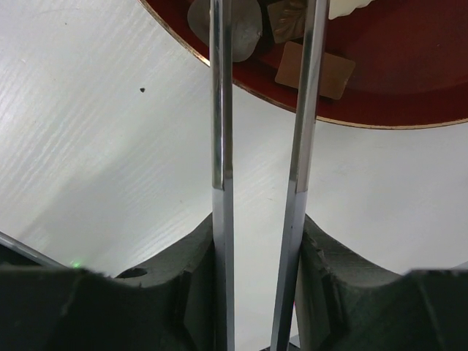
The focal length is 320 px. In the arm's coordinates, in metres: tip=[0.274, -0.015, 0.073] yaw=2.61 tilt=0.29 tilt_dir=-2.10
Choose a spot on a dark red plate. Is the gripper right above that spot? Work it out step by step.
Dark red plate: at (459, 60)
Where the gripper would land: (258, 143)
Error right in the picture: about 0.107 m
Error up in the picture: about 0.055 m
Picture right, in the arm's axes = (cos(yaw), sin(yaw)) = (cos(2.61), sin(2.61)) = (-0.862, 0.507)
Picture up, in the arm's axes = (-sin(yaw), cos(yaw)) = (-0.507, -0.862)
Move = error right * picture right + error up * picture up = 0.107 * (-0.862, 0.507) + 0.055 * (-0.507, -0.862) = (-0.120, 0.007) m
Target = tip + move = (0.274, -0.015) + (-0.120, 0.007) = (0.154, -0.008) m
Distance to move = sqrt((-0.120)^2 + 0.007^2) = 0.120 m
Lined up (within 0.02 m)? 0.120 >= 0.02, so no
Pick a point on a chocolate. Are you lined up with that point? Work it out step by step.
Chocolate: at (336, 69)
Where the gripper would land: (258, 143)
Error right in the picture: about 0.039 m
Error up in the picture: about 0.053 m
Picture right, in the arm's axes = (cos(yaw), sin(yaw)) = (cos(2.61), sin(2.61)) = (-0.862, 0.507)
Picture up, in the arm's axes = (-sin(yaw), cos(yaw)) = (-0.507, -0.862)
Move = error right * picture right + error up * picture up = 0.039 * (-0.862, 0.507) + 0.053 * (-0.507, -0.862) = (-0.060, -0.026) m
Target = tip + move = (0.274, -0.015) + (-0.060, -0.026) = (0.214, -0.041) m
Distance to move = sqrt((-0.060)^2 + (-0.026)^2) = 0.065 m
Lined up (within 0.02 m)? 0.065 >= 0.02, so no
